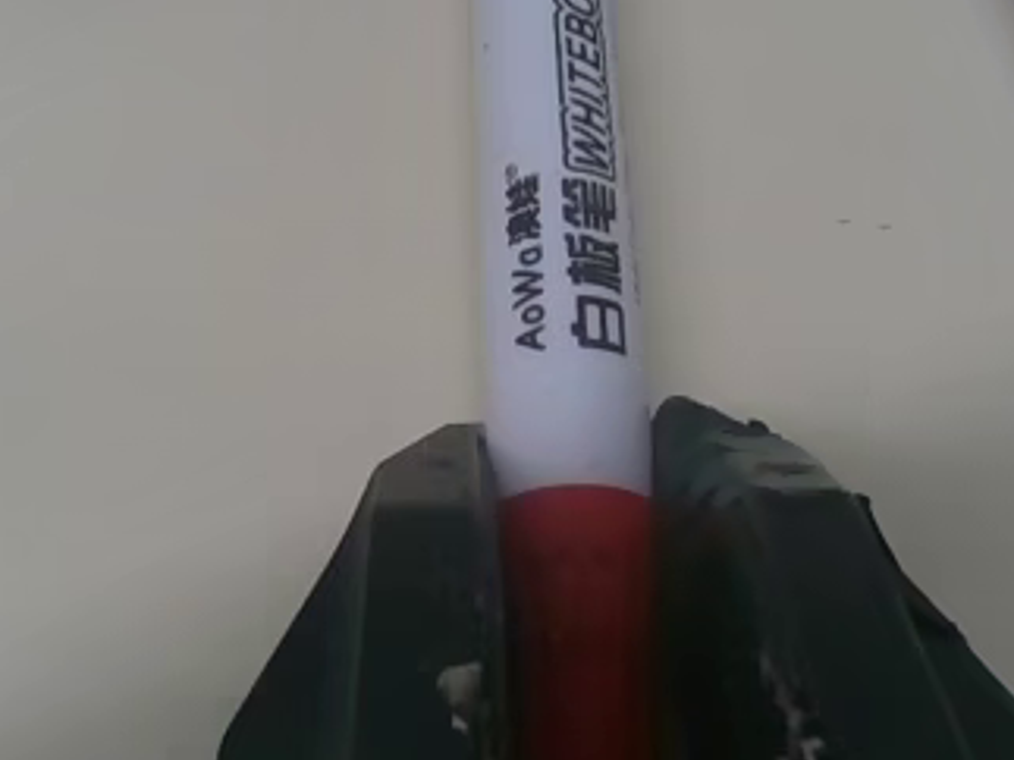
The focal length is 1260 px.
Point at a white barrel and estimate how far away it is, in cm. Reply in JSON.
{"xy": [563, 296], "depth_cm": 10.1}
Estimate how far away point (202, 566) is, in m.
0.11
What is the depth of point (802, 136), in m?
0.12
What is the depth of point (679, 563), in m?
0.09
